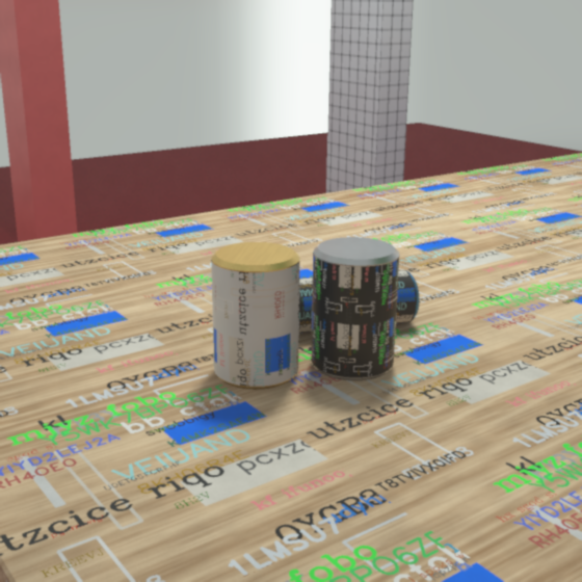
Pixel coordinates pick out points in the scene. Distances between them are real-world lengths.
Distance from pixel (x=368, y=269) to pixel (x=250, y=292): 98mm
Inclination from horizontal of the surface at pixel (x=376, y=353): 90 degrees
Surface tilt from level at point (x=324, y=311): 90 degrees
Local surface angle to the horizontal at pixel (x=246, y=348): 90 degrees
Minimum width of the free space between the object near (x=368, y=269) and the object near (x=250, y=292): 13mm
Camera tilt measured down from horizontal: 20 degrees
